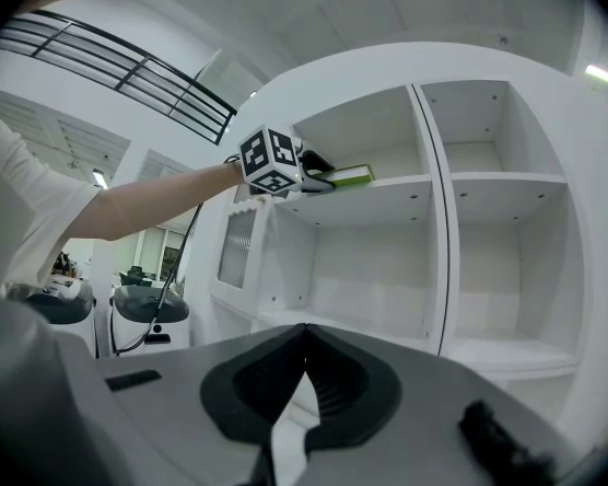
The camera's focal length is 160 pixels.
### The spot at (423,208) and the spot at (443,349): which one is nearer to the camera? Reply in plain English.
The spot at (443,349), by the look of it.

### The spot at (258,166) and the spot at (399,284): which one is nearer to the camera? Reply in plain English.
The spot at (258,166), by the look of it.

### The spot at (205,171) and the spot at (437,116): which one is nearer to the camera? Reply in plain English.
The spot at (205,171), by the look of it.

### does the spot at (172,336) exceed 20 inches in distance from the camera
Yes

